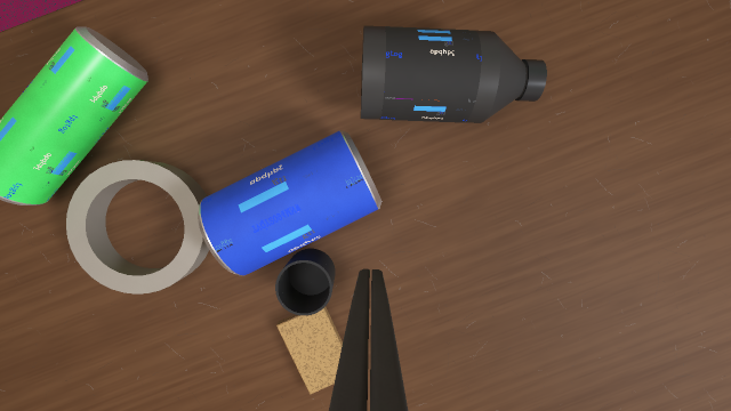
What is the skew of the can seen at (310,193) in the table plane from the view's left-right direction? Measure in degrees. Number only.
26
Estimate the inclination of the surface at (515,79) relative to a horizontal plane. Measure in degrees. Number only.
39
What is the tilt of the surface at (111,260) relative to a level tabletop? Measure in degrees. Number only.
89
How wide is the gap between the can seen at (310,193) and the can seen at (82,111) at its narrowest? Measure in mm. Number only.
93
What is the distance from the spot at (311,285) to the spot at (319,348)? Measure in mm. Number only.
53
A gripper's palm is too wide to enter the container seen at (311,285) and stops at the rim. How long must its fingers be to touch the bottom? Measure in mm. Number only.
43
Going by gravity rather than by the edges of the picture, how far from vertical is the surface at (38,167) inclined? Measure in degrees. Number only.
41
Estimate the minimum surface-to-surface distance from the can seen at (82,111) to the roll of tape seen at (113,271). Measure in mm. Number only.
13
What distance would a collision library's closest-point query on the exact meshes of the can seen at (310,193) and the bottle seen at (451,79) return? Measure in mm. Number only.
15
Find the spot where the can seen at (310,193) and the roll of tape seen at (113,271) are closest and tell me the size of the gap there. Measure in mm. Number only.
7
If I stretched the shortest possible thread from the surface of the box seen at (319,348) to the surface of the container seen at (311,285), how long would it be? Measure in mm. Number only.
6
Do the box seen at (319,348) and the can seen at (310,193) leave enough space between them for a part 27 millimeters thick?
yes
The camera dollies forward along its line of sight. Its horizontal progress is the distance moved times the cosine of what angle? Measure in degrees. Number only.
85
